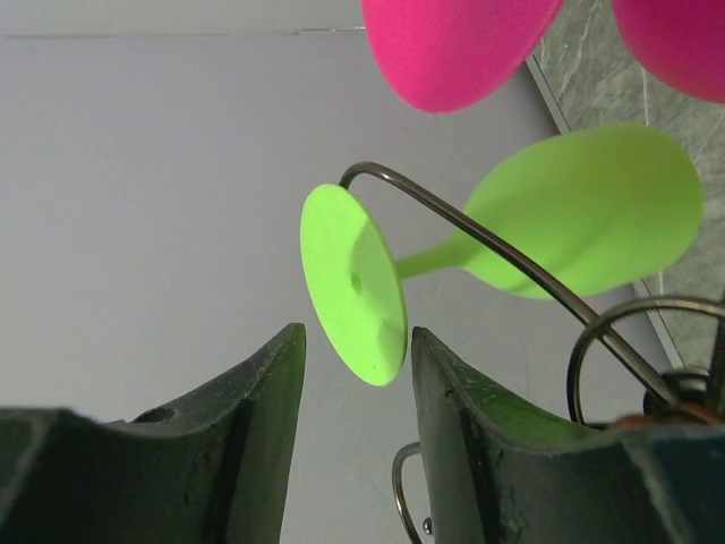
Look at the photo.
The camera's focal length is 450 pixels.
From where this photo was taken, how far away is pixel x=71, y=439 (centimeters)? Depth: 3.6 centimeters.
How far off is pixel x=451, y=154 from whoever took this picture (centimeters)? Estimated at 43.6 centimeters.
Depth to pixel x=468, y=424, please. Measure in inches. I'd say 3.1 inches.
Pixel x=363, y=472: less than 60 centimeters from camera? yep
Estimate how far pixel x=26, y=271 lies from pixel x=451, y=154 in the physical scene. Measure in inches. I get 14.2 inches.
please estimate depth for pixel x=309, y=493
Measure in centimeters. Somewhere near 29.7 centimeters.
